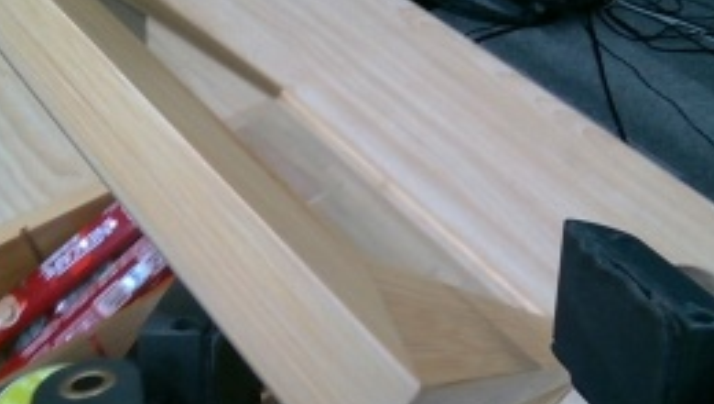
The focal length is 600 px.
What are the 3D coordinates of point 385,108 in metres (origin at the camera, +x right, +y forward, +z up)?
(0.023, 0.472, 0.073)

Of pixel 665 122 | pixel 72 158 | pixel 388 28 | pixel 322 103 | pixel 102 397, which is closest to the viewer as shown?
pixel 102 397

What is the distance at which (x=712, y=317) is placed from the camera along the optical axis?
67 mm

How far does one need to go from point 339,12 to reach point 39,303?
377 mm

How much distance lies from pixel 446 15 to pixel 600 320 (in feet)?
5.770

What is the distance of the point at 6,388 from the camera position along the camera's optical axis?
23.3cm

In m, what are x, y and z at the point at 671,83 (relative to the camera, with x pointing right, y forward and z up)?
(0.846, 1.598, 0.317)

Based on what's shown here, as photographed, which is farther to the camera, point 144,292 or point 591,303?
point 144,292

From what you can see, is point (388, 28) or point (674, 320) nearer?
point (674, 320)

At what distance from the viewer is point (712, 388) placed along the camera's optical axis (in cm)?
6.7

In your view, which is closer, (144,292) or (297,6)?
(144,292)

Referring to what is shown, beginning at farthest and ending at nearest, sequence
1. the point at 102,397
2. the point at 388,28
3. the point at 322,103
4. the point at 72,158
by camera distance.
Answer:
the point at 388,28 > the point at 322,103 > the point at 72,158 > the point at 102,397

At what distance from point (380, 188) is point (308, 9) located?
11.63 inches

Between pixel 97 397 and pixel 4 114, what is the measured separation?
17.77 inches

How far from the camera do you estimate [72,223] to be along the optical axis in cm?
29.7

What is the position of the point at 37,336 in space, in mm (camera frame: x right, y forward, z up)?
(-153, 284, -65)

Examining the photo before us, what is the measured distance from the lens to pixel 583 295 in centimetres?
8.7

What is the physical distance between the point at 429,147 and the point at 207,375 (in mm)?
387

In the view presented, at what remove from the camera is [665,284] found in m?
0.074

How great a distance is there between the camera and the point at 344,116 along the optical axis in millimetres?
463

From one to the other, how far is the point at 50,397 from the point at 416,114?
424mm

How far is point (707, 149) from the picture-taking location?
56.37 inches

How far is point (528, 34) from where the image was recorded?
1.709 m
